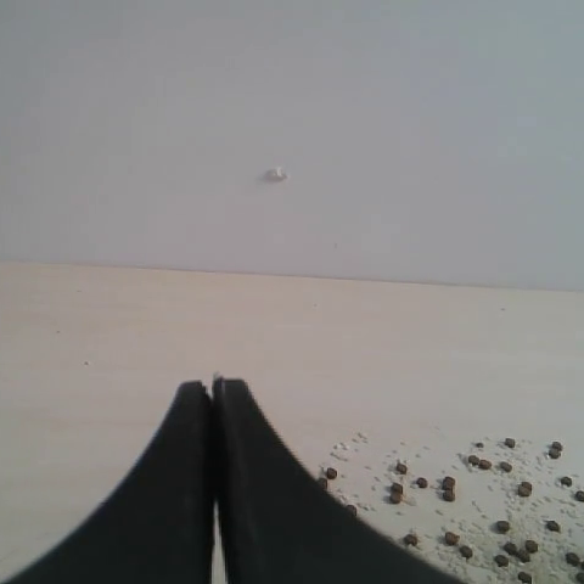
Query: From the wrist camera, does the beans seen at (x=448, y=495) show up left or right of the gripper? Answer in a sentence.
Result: Compared with the jaws, the beans seen at (x=448, y=495) is off to the right.
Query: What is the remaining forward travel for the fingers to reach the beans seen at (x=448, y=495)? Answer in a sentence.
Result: Measured along the approach axis, the fingertips are short of the beans seen at (x=448, y=495) by 0.23 m.
